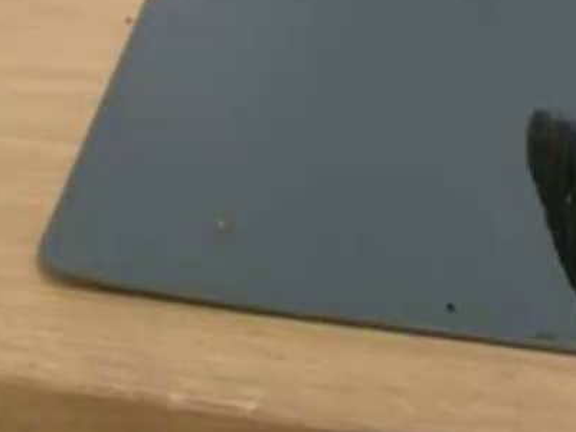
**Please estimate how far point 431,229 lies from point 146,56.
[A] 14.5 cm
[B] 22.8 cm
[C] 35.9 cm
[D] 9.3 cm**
[A] 14.5 cm

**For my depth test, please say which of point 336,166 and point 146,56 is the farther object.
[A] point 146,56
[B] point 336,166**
[A] point 146,56

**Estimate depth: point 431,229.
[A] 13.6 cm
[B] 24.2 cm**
[B] 24.2 cm

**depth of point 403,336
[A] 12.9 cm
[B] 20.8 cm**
[B] 20.8 cm

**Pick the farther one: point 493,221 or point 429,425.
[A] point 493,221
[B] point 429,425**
[A] point 493,221

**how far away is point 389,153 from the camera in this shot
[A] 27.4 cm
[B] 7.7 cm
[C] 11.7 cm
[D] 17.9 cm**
[A] 27.4 cm

